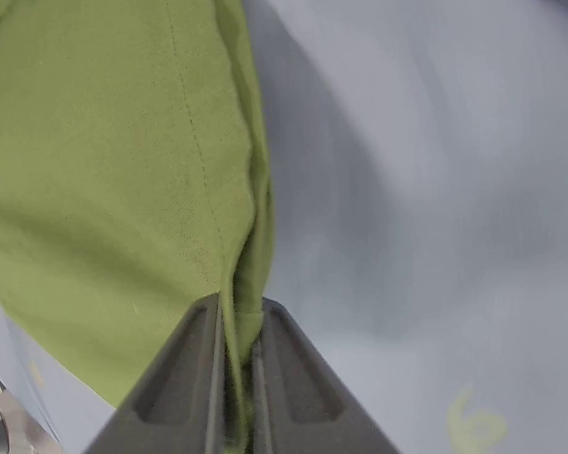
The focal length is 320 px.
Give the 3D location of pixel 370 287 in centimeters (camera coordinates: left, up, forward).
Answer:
(-2.9, -2.1, 11.3)

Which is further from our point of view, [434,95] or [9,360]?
[9,360]

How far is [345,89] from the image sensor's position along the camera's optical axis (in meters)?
0.096

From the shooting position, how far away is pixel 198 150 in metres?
0.108

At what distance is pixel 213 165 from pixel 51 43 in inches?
5.32

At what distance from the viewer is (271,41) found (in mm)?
100

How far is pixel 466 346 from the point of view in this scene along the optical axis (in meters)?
0.104

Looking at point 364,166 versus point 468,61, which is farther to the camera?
point 364,166

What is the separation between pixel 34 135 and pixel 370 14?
0.650ft

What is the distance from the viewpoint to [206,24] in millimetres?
95

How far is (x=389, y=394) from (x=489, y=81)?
0.113m

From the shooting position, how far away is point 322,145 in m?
0.105

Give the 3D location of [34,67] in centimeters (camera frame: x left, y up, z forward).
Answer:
(15.2, 9.0, 14.2)

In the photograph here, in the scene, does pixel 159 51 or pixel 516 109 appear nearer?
pixel 516 109

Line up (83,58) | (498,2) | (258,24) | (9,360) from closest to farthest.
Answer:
1. (498,2)
2. (258,24)
3. (83,58)
4. (9,360)

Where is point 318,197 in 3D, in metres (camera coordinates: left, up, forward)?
(-0.012, 0.010, 0.111)

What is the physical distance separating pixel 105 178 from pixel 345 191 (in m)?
0.108

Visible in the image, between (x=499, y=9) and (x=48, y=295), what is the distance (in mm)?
271

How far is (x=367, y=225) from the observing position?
10.7 cm

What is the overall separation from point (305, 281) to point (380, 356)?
0.039 meters

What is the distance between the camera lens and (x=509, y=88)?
7.7 cm

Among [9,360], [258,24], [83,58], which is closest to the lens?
[258,24]

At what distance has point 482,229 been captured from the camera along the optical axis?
0.092 metres
